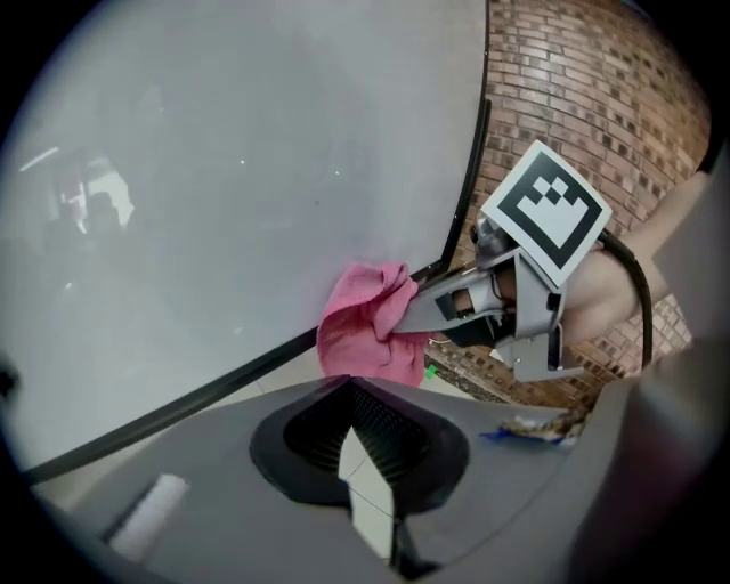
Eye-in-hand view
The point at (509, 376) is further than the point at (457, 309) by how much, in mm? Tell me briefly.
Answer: By about 574 mm.
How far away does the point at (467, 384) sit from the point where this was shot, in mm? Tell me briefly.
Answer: Depth: 841 mm.
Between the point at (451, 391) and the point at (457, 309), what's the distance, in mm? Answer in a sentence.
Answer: It comes to 1018 mm.
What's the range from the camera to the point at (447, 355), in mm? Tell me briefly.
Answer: Close to 881 mm.
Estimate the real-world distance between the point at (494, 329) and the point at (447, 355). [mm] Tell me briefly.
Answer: Estimated: 886 mm.
